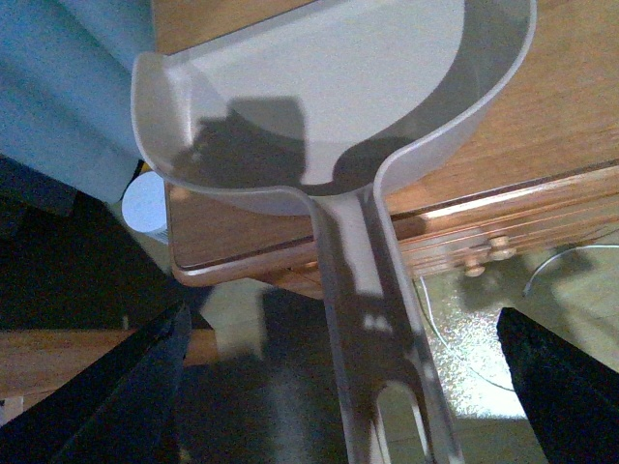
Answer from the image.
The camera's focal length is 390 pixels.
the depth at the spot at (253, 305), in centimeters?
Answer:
75.5 centimeters.
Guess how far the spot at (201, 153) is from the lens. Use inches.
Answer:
10.2 inches.
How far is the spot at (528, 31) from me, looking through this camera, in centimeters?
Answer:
16.3 centimeters.
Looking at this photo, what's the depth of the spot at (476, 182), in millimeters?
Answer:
214 millimeters.
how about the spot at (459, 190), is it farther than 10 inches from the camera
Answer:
No.
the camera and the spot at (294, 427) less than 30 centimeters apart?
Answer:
No.
